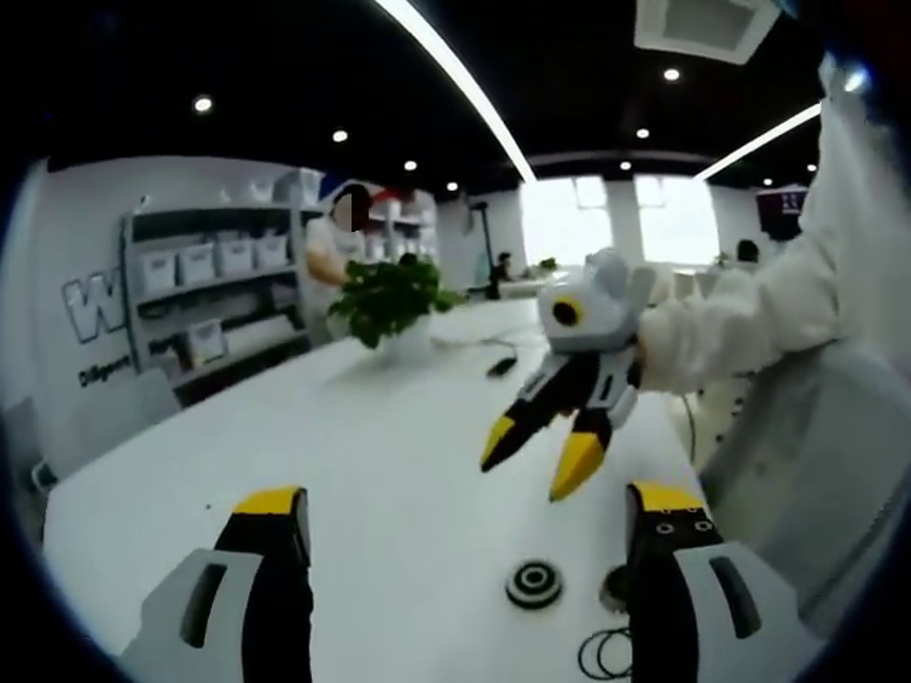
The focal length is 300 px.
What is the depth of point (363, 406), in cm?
58.3
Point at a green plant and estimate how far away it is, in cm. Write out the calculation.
Pixel: (385, 295)
Endpoints: (341, 316), (436, 267)
Size in the image = sqrt((436 - 341)^2 + (316 - 267)^2) = 107 px
Actual size: about 28.5 cm
Distance from the camera = focal length * actual size / size in the image = 300 * 28.5 / 107 = 79.9 cm
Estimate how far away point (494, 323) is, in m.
1.230
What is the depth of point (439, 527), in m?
0.265
